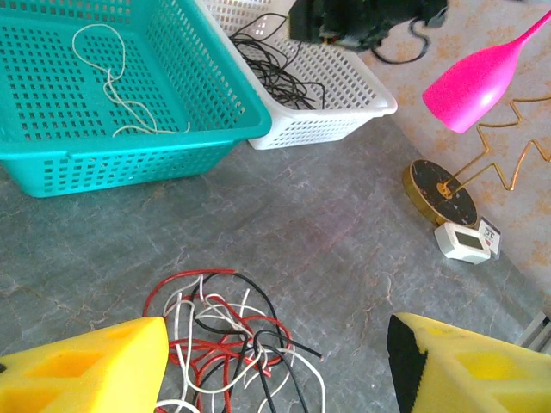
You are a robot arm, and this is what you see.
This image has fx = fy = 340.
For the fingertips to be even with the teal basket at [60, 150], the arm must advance 15.7cm.
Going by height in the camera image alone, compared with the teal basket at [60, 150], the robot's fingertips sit lower.
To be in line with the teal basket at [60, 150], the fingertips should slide 15.1cm left.
